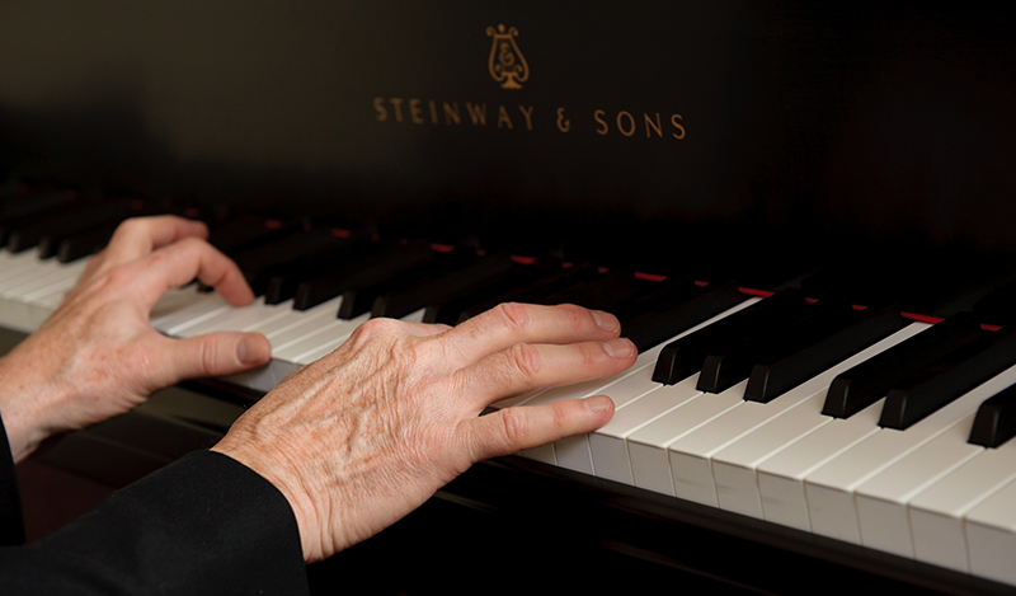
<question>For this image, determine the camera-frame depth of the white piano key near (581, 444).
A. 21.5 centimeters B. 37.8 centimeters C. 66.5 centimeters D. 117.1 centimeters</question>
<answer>C</answer>
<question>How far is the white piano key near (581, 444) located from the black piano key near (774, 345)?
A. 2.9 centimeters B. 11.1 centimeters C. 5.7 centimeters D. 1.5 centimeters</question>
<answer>B</answer>
